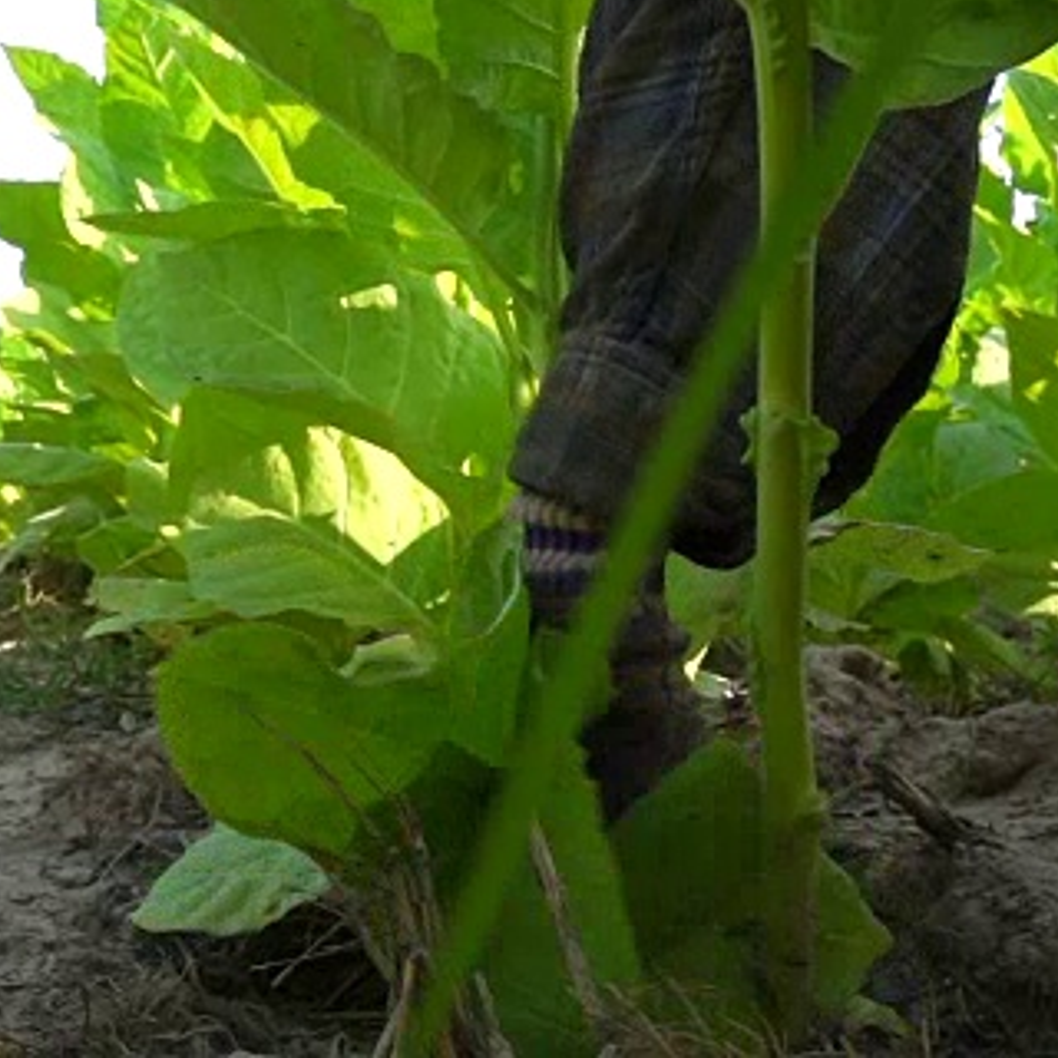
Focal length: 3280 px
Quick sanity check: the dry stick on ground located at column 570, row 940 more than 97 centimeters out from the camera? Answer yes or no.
yes
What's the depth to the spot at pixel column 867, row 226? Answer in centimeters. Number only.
243.7
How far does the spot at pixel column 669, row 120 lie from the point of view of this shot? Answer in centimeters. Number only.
241.3
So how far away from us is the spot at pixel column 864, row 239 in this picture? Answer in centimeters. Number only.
244.0
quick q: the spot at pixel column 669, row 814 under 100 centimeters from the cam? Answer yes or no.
no
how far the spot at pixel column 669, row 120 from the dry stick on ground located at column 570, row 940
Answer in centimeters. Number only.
63.0
